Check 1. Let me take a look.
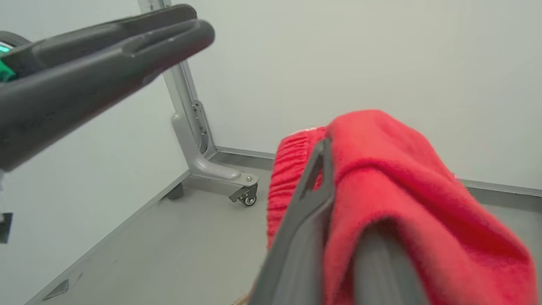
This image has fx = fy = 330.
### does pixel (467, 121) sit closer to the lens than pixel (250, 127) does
Yes

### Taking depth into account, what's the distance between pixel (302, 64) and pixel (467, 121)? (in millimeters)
384

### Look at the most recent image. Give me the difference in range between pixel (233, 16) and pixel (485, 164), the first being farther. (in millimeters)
123

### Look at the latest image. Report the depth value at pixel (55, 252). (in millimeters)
704

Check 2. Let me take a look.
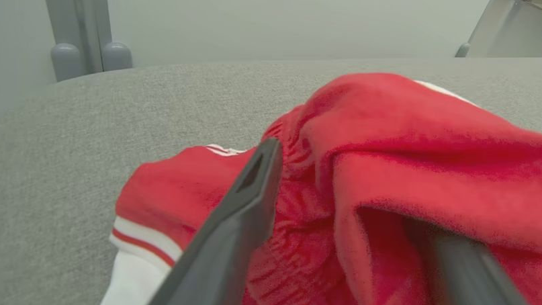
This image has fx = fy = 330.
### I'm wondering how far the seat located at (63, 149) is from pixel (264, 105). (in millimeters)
123

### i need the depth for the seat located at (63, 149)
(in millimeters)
207

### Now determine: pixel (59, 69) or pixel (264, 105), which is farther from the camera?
pixel (59, 69)

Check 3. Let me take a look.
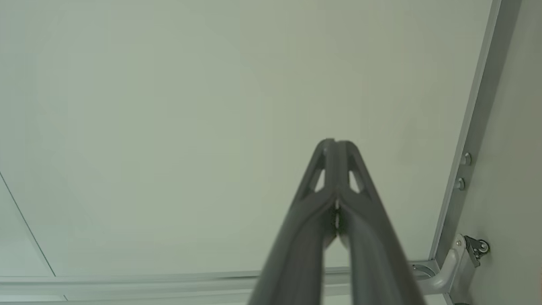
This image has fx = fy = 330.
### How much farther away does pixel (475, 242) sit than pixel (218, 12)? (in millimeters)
130

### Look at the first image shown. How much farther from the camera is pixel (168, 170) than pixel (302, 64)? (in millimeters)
145

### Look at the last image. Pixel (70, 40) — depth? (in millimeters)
705

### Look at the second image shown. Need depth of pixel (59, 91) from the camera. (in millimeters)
249

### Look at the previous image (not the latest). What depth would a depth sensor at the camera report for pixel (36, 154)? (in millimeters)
208

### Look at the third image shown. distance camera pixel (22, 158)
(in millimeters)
863

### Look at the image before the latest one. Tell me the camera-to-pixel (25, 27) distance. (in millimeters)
493

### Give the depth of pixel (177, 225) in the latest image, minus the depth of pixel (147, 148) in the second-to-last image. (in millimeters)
767

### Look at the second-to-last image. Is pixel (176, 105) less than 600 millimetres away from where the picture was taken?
Yes

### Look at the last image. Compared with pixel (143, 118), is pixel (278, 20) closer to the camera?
Yes

